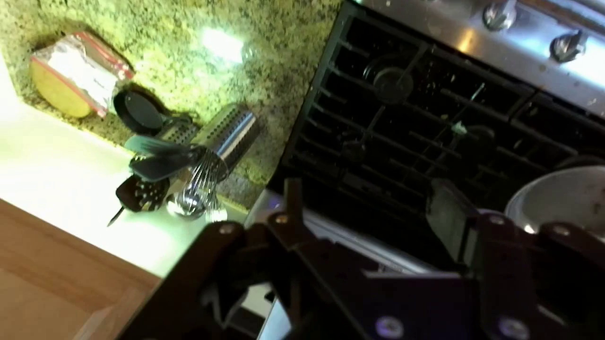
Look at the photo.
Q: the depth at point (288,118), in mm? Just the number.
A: 857
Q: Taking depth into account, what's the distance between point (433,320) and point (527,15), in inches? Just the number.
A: 25.8
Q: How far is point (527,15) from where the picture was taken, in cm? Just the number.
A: 55.7
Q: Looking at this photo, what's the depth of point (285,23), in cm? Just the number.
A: 70.1
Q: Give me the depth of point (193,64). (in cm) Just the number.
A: 84.2
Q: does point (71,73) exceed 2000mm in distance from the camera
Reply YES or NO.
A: NO
